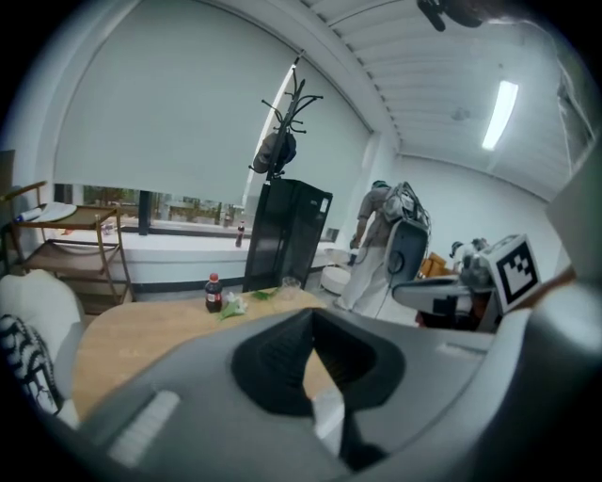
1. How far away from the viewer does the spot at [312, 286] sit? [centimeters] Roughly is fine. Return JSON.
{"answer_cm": 160}
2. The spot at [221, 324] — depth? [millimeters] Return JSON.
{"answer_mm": 391}
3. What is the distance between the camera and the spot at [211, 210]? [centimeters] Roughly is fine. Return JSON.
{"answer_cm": 108}
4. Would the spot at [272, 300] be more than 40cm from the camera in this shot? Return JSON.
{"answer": true}
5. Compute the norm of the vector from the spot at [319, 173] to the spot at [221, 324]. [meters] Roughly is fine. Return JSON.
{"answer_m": 1.64}
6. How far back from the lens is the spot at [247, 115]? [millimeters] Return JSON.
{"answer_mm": 871}
